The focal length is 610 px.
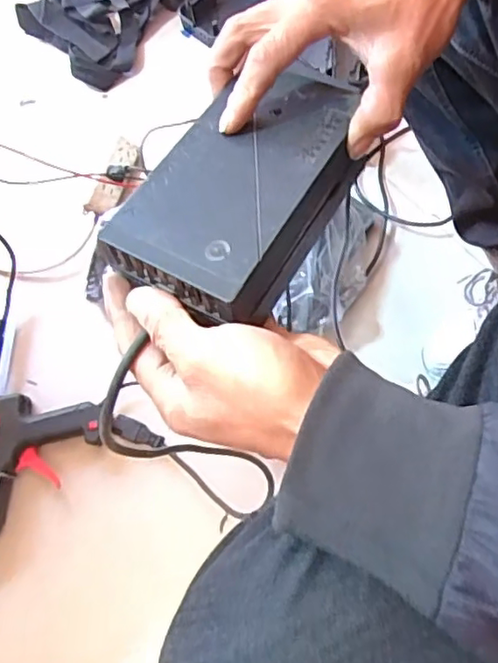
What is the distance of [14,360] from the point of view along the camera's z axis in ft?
2.667

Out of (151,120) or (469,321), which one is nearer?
(469,321)

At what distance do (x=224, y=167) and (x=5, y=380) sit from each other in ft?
1.846

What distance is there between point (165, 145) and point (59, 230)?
18.9 centimetres

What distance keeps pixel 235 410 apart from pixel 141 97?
72.1cm

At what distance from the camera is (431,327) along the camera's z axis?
76.9 cm

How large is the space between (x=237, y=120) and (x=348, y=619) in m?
0.256

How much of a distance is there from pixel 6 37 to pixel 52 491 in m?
0.687

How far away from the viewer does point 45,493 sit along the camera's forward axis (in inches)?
30.05

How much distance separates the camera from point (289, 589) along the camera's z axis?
0.299 metres

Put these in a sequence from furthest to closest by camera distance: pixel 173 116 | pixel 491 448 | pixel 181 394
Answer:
pixel 173 116, pixel 181 394, pixel 491 448

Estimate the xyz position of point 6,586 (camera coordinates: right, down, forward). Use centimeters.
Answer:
(-26.4, 26.9, 74.3)

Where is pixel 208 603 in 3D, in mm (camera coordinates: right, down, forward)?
(-18, 121, 309)

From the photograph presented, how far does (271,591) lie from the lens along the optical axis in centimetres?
30.2

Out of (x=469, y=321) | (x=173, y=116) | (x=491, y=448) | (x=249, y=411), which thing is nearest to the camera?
(x=491, y=448)

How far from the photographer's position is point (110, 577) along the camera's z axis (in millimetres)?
753

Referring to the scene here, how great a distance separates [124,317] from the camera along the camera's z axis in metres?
0.345

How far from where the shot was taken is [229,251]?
31.7 cm

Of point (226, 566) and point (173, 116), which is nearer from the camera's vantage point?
point (226, 566)

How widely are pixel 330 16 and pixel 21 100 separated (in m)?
0.740

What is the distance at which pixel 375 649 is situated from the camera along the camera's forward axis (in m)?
0.283

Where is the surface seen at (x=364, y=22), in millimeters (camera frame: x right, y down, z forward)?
(64, -172, 312)
